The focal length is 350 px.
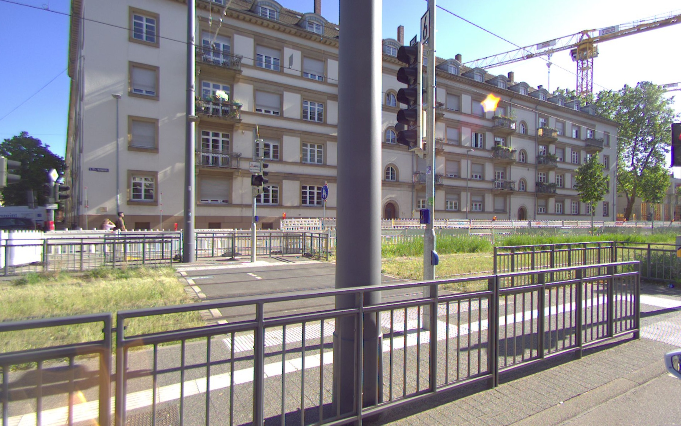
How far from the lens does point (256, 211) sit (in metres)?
24.9

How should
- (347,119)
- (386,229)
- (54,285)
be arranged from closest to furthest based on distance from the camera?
(347,119), (54,285), (386,229)

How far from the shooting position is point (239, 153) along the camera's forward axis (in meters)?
24.3

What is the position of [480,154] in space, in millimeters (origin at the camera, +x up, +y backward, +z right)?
(6158, -36560, 14401)

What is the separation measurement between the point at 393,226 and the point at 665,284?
10315 millimetres

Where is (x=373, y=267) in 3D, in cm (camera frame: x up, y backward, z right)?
(-148, -1033, 90)

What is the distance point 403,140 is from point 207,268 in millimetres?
7391

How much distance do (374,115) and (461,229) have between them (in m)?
18.0

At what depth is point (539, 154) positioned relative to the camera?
1670 inches

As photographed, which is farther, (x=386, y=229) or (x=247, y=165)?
(x=386, y=229)

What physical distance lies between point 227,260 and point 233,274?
10.0ft

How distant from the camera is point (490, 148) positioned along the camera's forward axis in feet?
123

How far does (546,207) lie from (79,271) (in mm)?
46327

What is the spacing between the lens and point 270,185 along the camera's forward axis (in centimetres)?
2570

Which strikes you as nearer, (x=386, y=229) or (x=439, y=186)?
(x=386, y=229)

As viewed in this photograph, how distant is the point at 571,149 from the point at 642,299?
156 feet

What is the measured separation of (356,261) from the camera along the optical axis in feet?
38.4

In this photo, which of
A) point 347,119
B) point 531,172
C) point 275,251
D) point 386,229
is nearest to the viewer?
point 347,119

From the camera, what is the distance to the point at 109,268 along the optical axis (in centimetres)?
916

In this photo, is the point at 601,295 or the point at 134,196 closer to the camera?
the point at 601,295

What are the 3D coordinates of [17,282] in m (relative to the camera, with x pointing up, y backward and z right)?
(-1.46, -7.93, -7.40)

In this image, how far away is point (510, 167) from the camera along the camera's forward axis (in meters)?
39.1

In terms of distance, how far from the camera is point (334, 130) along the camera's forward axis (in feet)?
8.52
